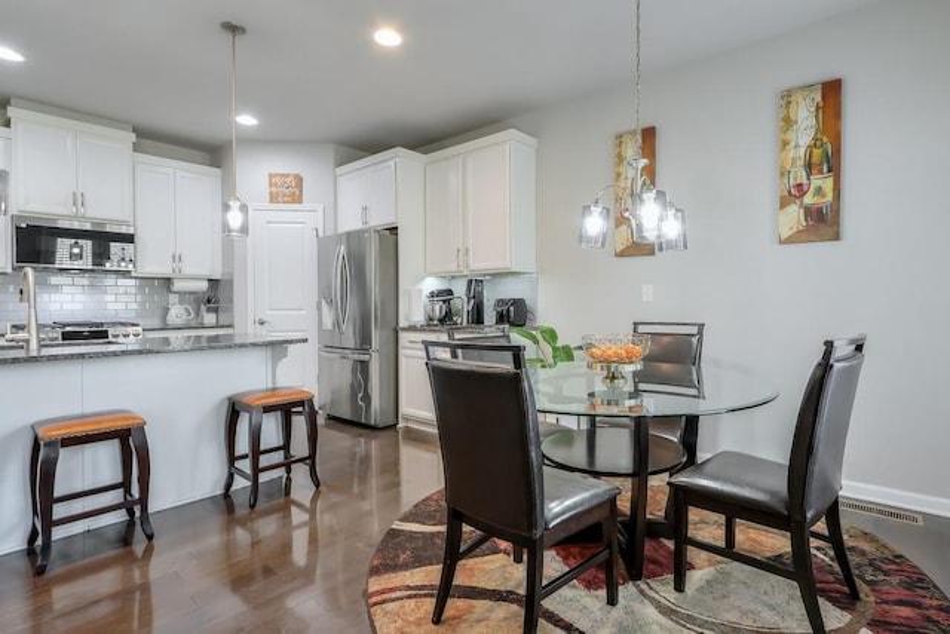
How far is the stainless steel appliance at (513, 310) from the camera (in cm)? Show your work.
Edges: (494, 311), (528, 311)
True size ≈ 28.4 cm
Apparent size = 528 - 494 = 34 px
Focal length ≈ 520 px
Depth = focal length × true size / apparent size = 520 × 28.4 / 34 = 434.4 cm
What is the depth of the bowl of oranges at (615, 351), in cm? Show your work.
Edges: (582, 350), (648, 348)
True size ≈ 28.7 cm
Apparent size = √((648 - 582)² + (350 - 348)²) = 66 px
Depth = focal length × true size / apparent size = 520 × 28.7 / 66 = 226.1 cm
